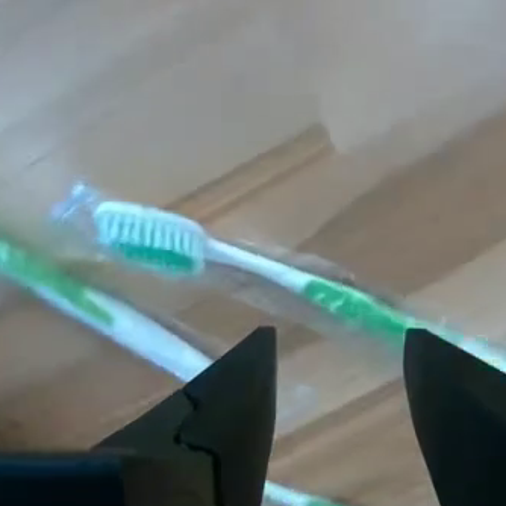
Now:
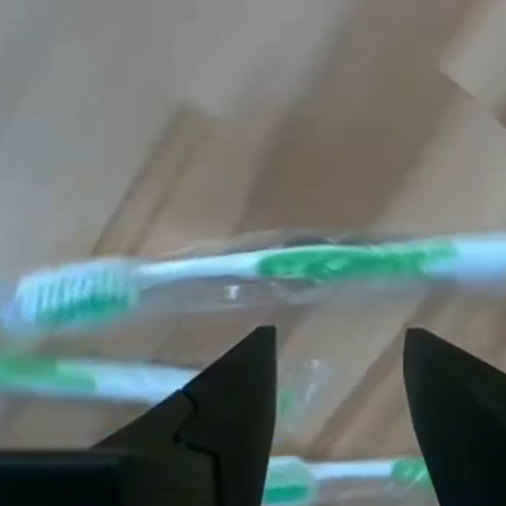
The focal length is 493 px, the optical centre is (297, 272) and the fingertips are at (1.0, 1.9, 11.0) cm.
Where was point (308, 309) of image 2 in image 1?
[322, 339]
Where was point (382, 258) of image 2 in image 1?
[398, 326]
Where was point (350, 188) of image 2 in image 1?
[404, 259]
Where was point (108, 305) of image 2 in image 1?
[177, 263]
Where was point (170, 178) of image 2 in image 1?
[275, 177]
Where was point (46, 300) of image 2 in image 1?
[126, 233]
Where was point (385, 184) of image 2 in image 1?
[431, 268]
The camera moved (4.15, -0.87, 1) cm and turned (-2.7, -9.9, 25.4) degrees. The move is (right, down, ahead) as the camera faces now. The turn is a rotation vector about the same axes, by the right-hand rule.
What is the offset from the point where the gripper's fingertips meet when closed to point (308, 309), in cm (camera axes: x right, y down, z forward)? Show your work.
In image 1: (322, 339)
Lens distortion: small
With the camera's turn undone = (322, 339) rotated by (2.7, 9.9, -25.4) degrees = (428, 281)
Disparity in x = 428 − 308 = 120 px
Pixels from centre = 428 − 297 = 131 px
Depth = (focal length × move right − pixels from centre × move ahead) ÷ disparity = (493 × 4.15 − 131 × 1) ÷ 120 = (2045.95 − 131) ÷ 120 = 1914.95 ÷ 120 = 16.0 cm
Right of the camera = (x − centre x) × depth ÷ focal length = (308 − 297) × 16.0 ÷ 493 = 0.4 cm
Down from the camera = (y − centre y) × depth ÷ focal length = (309 − 272) × 16.0 ÷ 493 = 1.2 cm
From the fingertips = (right, down, depth) − fingertips = (0.4, 1.2, 16.0) − (1.0, 1.9, 11.0) = (-0.6, -0.7, 5.0) cm
Between the fingers? no
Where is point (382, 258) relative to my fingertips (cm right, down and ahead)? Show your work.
In image 1: (398, 326)
Lens distortion: small
With the camera's turn undone = (398, 326) rotated by (2.7, 9.9, -25.4) degrees = (497, 235)
Disparity in x = 497 − 382 = 115 px
Pixels from centre = 497 − 297 = 200 px
Depth = (focal length × move right − pixels from centre × move ahead) ÷ disparity = (493 × 4.15 − 200 × 1) ÷ 115 = (2045.95 − 200) ÷ 115 = 1845.95 ÷ 115 = 16.1 cm
Right of the camera = (x − centre x) × depth ÷ focal length = (382 − 297) × 16.1 ÷ 493 = 2.8 cm
Down from the camera = (y − centre y) × depth ÷ focal length = (258 − 272) × 16.1 ÷ 493 = -0.5 cm
From the fingertips = (right, down, depth) − fingertips = (2.8, -0.5, 16.1) − (1.0, 1.9, 11.0) = (1.8, -2.4, 5.1) cm
Between the fingers? no
